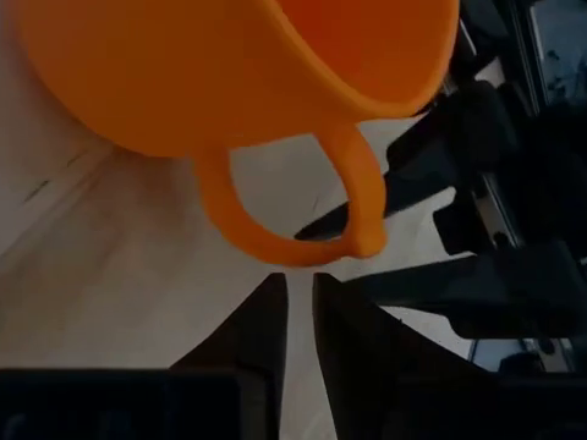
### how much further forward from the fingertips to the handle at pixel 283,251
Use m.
About 0.014 metres, forward only.

